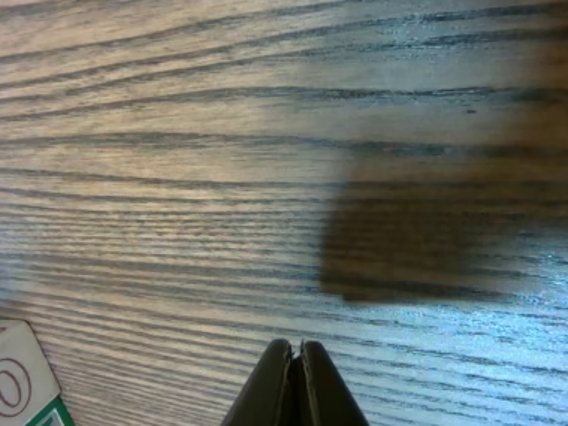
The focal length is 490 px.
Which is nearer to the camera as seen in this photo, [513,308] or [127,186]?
[513,308]

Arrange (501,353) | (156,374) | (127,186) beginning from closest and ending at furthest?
(501,353), (127,186), (156,374)

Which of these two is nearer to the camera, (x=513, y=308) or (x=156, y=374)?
(x=513, y=308)

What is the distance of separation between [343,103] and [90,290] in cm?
9.6

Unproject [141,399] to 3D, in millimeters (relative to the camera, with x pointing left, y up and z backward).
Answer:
(45, -58, -155)

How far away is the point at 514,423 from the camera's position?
103mm

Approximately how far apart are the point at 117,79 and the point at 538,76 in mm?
84

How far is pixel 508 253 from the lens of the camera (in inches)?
3.46

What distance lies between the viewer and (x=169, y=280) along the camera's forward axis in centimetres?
12.7

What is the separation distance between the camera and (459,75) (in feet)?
0.257

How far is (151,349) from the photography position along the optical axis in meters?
0.142

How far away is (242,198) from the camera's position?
10.6 centimetres

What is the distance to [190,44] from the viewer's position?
96mm

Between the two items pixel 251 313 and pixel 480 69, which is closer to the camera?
pixel 480 69

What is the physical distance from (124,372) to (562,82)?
141mm

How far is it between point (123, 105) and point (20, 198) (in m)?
0.052

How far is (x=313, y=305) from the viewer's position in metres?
0.111

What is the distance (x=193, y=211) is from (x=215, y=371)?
0.049 metres

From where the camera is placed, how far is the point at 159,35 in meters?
0.098

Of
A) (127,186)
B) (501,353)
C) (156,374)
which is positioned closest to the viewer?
(501,353)

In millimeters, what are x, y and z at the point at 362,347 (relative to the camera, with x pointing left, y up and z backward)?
(-18, -30, -111)

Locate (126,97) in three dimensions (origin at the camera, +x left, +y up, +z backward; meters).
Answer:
(0.035, 0.026, -0.108)

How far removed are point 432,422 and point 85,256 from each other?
0.099m
